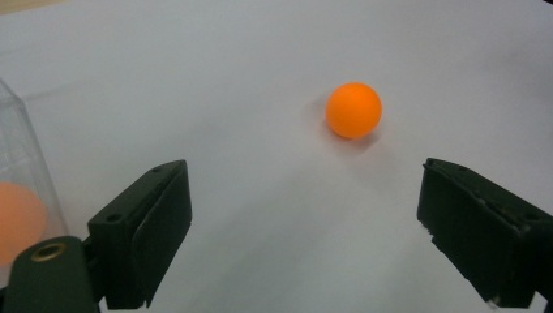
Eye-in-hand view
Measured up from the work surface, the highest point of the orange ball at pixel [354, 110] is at 37 mm.
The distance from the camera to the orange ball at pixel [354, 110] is 191 mm.
